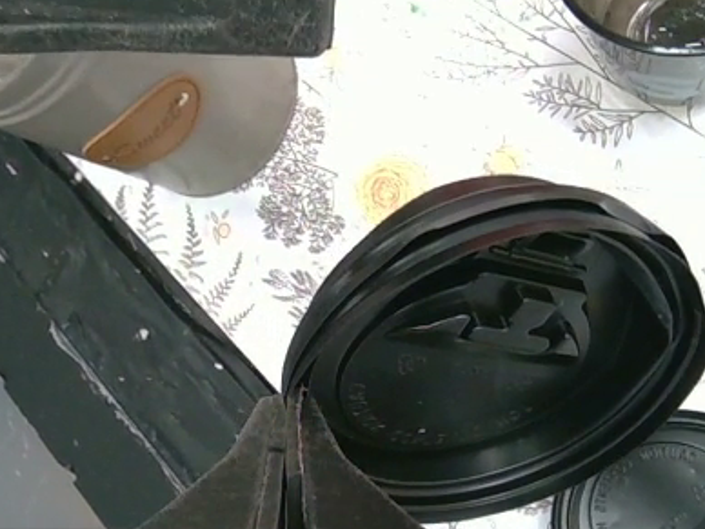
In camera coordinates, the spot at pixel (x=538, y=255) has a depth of 0.16 m.
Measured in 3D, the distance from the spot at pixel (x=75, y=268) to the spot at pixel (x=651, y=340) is 0.33 m.
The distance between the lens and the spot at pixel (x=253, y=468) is 0.10 m.
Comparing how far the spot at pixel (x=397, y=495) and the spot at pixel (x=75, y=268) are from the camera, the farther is the spot at pixel (x=75, y=268).
